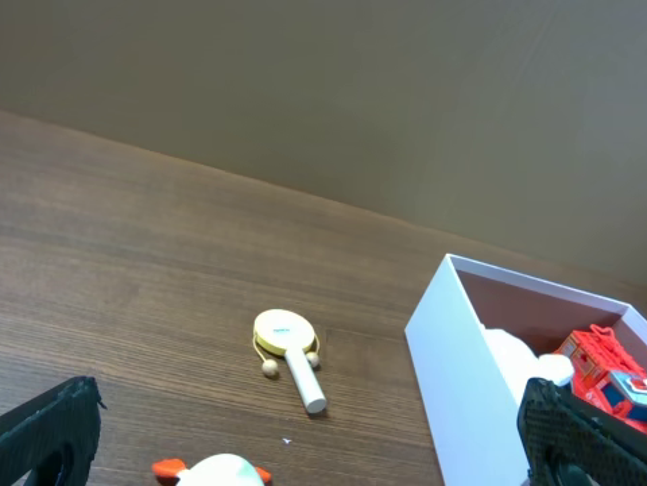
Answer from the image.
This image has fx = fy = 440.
From the camera, point <514, 164> is more distant than point <485, 27> by nine centimetres.
Point <105, 294> is at a depth of thirty-three centimetres.
Point <217, 170> lies at roughly fifty-nine centimetres from the camera.
Judging by eye, point <196, 317> is thirty-four centimetres from the camera.
Between point <24, 446> and point <312, 39>, the one that comes first in depth is point <24, 446>.
The estimated distance from point <485, 27> to point <24, 446> is fifty-eight centimetres.
